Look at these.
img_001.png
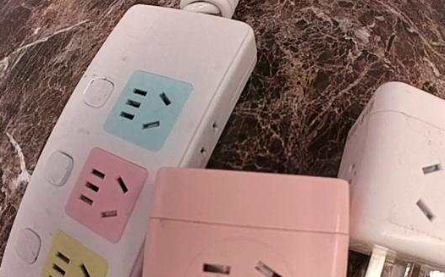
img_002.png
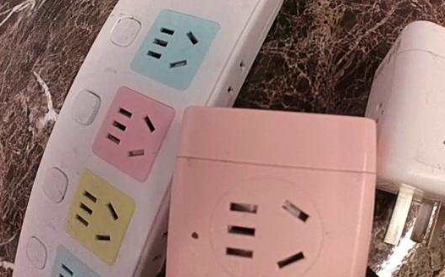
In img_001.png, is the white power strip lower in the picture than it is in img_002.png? yes
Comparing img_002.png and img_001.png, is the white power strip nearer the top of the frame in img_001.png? no
